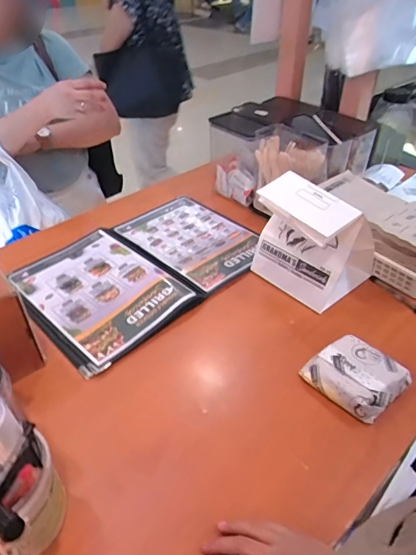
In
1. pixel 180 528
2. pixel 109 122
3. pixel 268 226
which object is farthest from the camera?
pixel 109 122

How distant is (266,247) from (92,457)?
1.524ft

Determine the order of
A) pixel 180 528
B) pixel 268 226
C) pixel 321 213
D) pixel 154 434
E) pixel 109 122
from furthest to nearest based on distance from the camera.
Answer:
pixel 109 122, pixel 268 226, pixel 321 213, pixel 154 434, pixel 180 528

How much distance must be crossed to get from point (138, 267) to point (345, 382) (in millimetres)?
431

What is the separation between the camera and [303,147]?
87.3cm

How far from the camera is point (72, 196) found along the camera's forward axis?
4.178ft

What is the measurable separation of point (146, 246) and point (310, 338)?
0.40 metres

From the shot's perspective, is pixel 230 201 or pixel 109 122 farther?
pixel 109 122

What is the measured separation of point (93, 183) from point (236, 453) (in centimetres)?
104.1

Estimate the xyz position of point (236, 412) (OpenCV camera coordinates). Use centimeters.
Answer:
(4.0, 19.0, 59.4)

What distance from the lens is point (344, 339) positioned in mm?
637

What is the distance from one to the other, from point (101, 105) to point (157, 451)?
776 mm

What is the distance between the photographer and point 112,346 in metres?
0.67

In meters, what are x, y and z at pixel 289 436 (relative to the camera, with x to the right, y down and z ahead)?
(0.109, 0.214, 0.569)

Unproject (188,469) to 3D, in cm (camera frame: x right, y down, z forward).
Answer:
(-2.4, 24.0, 52.6)

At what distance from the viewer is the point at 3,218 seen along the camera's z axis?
3.376ft

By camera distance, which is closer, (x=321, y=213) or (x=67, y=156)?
(x=321, y=213)

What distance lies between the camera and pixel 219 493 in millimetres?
501

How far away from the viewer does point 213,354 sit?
0.66 metres

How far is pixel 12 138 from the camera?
3.295 feet

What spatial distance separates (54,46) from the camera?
3.798ft

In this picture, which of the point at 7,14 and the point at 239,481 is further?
the point at 7,14

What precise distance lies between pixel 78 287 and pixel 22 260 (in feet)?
0.76
